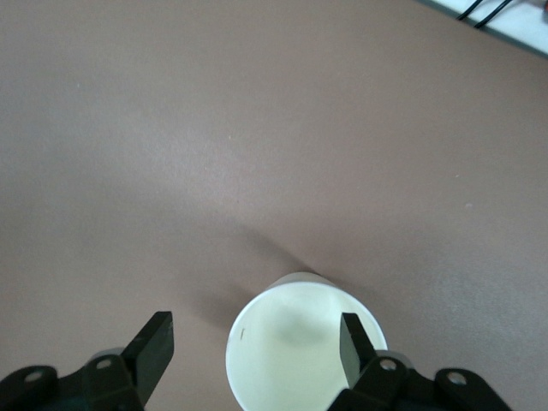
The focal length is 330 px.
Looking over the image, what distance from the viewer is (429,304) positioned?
0.770ft

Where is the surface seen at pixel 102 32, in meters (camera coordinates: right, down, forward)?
(-0.132, -0.134, 0.249)

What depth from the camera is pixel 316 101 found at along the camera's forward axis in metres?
0.241

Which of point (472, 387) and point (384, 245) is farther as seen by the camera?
point (384, 245)

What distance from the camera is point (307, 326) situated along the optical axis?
23.5 centimetres

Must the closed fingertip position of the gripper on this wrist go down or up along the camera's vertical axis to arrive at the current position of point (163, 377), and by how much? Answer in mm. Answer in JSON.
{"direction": "down", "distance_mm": 62}

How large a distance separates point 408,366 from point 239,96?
203mm

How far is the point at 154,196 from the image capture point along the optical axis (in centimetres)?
24.5

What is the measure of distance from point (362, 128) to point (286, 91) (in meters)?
0.062

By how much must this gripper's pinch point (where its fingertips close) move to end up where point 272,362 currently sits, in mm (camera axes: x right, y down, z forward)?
(8, 32, 38)

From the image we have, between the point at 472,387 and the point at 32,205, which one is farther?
the point at 32,205

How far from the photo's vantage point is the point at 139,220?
0.246m

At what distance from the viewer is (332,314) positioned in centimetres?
23.5

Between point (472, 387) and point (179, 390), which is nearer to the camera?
point (472, 387)

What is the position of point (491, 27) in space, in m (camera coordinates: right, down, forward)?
(0.158, -0.134, 0.243)

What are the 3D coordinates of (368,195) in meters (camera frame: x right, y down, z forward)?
(0.066, -0.010, 0.238)

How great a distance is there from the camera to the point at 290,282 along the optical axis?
6.94 inches

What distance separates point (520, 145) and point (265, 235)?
0.192 metres

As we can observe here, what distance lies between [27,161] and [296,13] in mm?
231

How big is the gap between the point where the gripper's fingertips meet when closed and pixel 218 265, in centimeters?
8.7

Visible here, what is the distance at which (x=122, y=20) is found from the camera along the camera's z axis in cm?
24.8

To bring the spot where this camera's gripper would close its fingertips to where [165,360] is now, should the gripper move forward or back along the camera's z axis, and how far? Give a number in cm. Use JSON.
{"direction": "back", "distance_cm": 2.0}

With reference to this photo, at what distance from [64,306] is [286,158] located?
0.200 meters

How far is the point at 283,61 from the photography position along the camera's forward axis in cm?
24.2

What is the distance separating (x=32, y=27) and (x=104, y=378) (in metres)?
0.277
